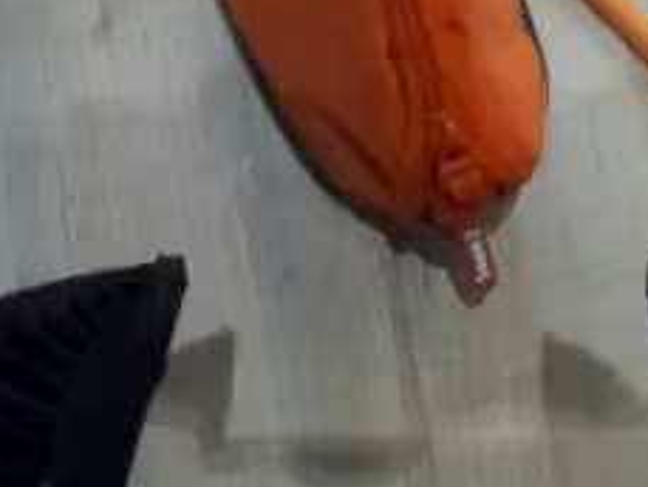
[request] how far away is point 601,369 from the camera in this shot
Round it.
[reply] approximately 13 inches
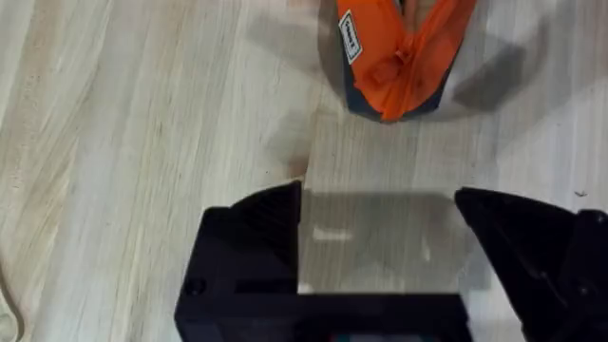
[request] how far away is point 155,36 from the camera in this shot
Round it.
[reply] approximately 14 inches
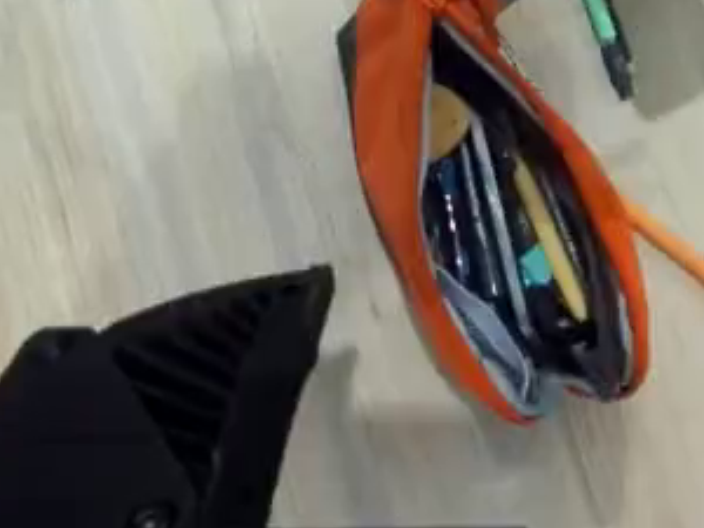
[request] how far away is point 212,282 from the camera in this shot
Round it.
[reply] approximately 17 inches
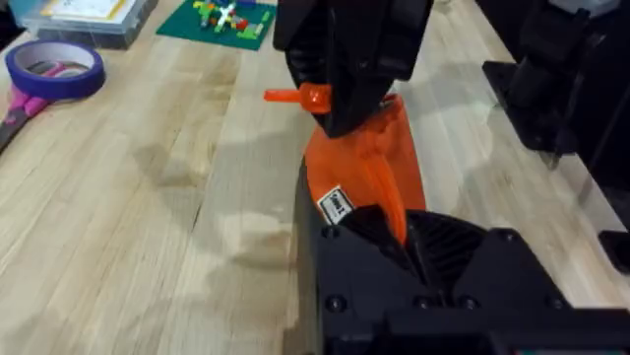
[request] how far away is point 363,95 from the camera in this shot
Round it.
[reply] approximately 8 inches
